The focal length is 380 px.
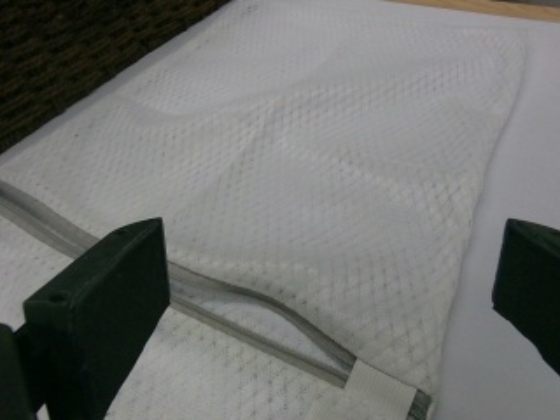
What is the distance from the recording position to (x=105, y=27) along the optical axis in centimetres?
31.0

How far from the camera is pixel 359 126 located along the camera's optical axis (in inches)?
9.84

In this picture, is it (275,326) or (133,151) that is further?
(133,151)

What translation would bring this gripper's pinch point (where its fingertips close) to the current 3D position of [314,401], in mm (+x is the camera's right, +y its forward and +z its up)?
(-1, 32, -67)

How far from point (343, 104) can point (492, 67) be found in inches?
4.80

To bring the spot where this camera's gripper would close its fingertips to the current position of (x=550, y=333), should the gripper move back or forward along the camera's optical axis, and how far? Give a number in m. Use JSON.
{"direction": "back", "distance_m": 0.033}

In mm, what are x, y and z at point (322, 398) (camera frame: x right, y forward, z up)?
(17, 145, -72)

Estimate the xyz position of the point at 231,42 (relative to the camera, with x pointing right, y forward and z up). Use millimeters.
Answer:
(-44, 351, 154)

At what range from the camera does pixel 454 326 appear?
0.16m

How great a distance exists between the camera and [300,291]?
16.7cm

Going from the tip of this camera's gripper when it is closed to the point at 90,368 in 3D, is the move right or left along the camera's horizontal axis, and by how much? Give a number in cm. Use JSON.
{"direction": "left", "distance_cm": 4.6}

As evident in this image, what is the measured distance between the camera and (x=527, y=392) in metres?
0.14

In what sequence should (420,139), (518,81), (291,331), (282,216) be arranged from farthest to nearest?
(518,81), (420,139), (282,216), (291,331)

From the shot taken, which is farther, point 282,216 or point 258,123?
point 258,123

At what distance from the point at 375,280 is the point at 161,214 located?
0.12 metres

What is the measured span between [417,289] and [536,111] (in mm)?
168

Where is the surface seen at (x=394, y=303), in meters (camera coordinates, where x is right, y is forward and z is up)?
(0.051, 0.165, -0.041)

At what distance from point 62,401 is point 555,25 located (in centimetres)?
41.9

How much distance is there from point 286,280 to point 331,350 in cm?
3.5

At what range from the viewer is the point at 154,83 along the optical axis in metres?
0.32

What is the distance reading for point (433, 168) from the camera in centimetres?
21.8

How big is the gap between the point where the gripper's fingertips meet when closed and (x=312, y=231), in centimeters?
8.6

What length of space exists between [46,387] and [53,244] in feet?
0.55

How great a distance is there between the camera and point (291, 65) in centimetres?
31.5

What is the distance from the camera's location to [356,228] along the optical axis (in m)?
0.20

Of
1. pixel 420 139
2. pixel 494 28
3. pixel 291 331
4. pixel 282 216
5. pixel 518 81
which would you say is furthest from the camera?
pixel 494 28

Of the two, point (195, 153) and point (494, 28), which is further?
point (494, 28)
